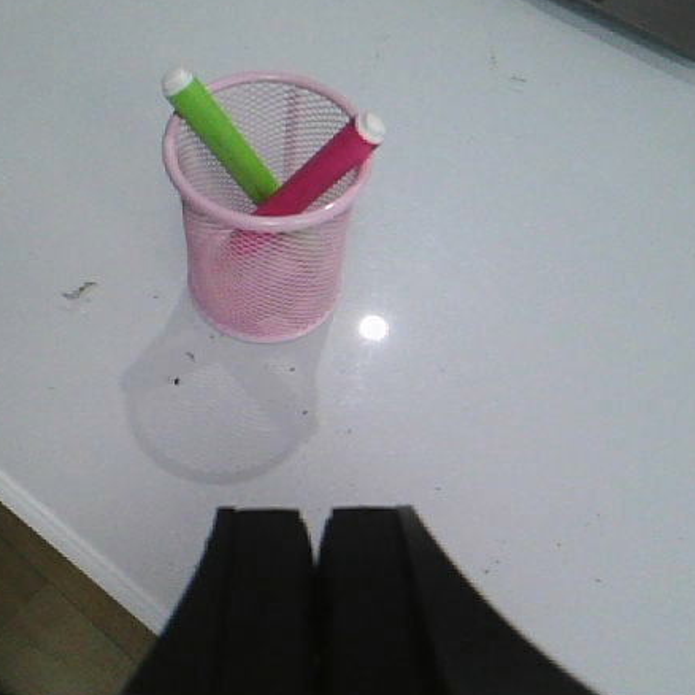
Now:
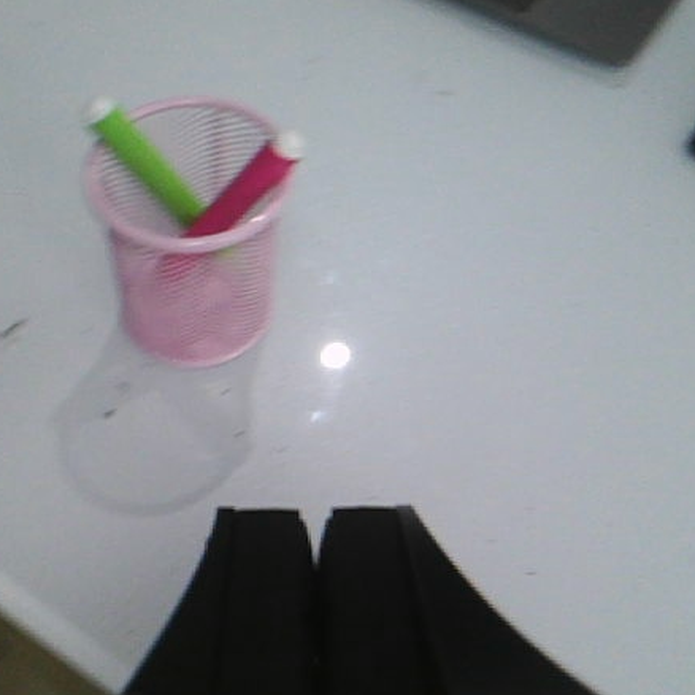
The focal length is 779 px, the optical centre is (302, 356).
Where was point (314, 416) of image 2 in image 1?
[379, 401]
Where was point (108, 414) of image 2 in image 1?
[175, 382]
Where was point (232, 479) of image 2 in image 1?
[295, 457]
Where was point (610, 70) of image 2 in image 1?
[692, 66]
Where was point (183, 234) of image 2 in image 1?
[256, 211]
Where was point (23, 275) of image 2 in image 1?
[95, 239]
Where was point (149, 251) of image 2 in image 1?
[222, 227]
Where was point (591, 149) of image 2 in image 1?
[667, 146]
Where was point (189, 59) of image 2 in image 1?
[266, 29]
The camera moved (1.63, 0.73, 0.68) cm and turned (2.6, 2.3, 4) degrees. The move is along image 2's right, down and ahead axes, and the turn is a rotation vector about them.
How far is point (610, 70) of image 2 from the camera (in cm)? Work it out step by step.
Match in image 1: (692, 66)
Lens distortion: small
Corrected for the turn = (692, 66) rotated by (-2.6, -2.3, -4) degrees = (629, 86)
Disparity in x = 629 − 610 = 19 px
Pixels from centre = 629 − 302 = 327 px
Depth = (focal length × move right − pixels from centre × move ahead) ÷ disparity = (779 × 1.63 − 327 × 0.68) ÷ 19 = (1269.77 − 222.36) ÷ 19 = 1047.41 ÷ 19 = 55.1 cm
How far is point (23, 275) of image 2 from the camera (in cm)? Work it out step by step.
Match in image 1: (95, 239)
Lens distortion: small
Corrected for the turn = (95, 239) rotated by (-2.6, -2.3, -4) degrees = (56, 290)
Disparity in x = 56 − 23 = 33 px
Pixels from centre = 56 − 302 = -246 px
Depth = (focal length × move right − pixels from centre × move ahead) ÷ disparity = (779 × 1.63 − (-246) × 0.68) ÷ 33 = (1269.77 − (-167.28)) ÷ 33 = 1437.05 ÷ 33 = 43.5 cm
